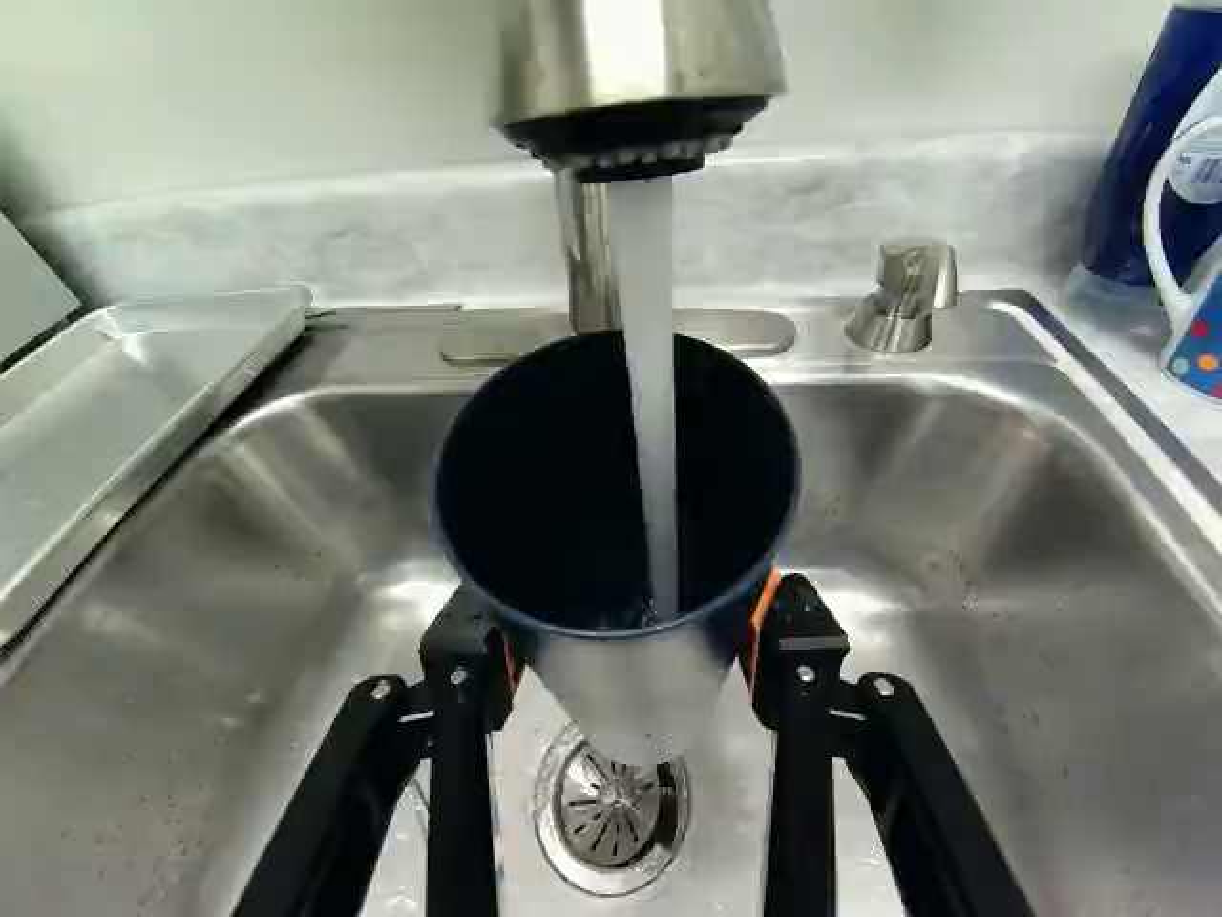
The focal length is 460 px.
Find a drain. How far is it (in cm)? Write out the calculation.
Pixel: (608, 820)
Opposite edges: (536, 794), (680, 843)
Span in pixels = sqrt((680 - 536)^2 + (843 - 794)^2) = 152 px
Physical span ≈ 11.1 cm
Distance from the camera = focal length * physical span / span in pixels = 460 * 11.1 / 152 = 33.6 cm
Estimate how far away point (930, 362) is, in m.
0.30
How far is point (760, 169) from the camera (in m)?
0.33
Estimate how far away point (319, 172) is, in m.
0.37
